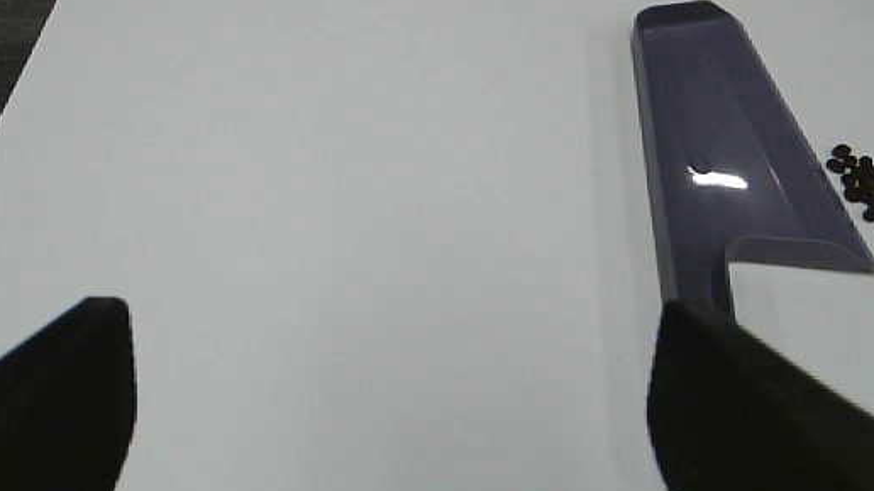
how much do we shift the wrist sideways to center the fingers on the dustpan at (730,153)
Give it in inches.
Right: 7.4 in

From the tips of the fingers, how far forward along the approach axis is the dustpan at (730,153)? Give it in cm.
32.2 cm

